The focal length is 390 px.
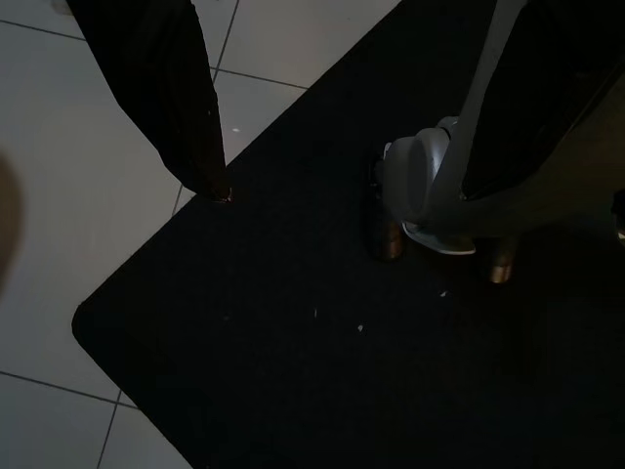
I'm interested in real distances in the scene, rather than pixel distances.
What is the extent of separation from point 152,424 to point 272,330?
25.3cm

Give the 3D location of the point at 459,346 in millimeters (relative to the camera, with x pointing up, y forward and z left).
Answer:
(-167, 624, -232)

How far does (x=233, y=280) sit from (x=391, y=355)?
0.280 meters

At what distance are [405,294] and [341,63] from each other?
0.413m

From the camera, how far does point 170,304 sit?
0.637 meters

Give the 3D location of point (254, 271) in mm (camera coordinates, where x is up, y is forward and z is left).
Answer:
(-47, 635, 98)

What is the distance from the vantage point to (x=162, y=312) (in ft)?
2.088

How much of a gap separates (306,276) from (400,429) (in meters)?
0.287

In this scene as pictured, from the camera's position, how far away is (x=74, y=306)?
66.7 cm

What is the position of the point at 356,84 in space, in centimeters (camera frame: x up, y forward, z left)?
(27.2, 67.1, -7.3)

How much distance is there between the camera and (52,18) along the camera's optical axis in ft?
2.317

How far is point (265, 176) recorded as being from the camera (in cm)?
65.4

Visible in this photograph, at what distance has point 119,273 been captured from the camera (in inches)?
25.34

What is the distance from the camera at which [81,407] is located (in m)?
0.649

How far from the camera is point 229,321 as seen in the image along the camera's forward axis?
0.631 meters

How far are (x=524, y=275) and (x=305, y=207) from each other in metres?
0.372

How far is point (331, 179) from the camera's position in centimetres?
64.9

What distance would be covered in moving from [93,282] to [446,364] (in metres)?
0.613
